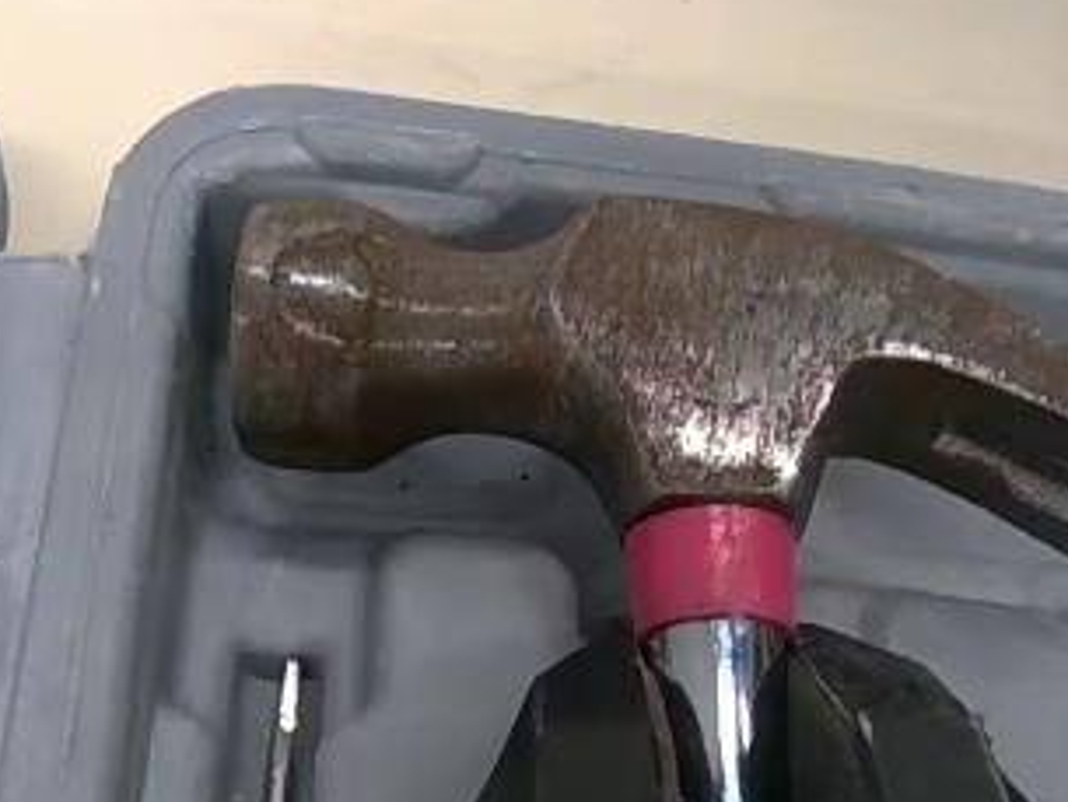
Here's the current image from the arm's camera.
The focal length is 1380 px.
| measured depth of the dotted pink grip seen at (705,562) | 9.8 cm. |
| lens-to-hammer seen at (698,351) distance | 10.2 cm. |
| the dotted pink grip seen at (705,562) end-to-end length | 1.2 cm. |
